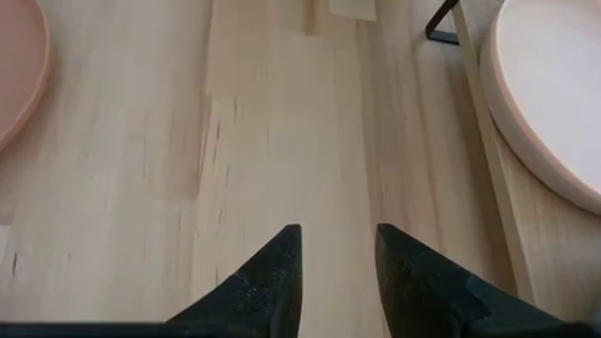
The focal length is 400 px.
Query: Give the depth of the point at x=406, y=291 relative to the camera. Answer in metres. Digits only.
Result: 0.083
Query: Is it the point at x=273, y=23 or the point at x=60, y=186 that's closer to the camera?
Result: point at x=60, y=186
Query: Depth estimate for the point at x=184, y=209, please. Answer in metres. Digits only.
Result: 0.234
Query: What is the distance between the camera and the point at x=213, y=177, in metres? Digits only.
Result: 0.246
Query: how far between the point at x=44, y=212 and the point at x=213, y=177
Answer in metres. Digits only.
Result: 0.093
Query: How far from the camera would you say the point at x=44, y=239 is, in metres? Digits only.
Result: 0.209
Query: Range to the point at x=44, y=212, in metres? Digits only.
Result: 0.215
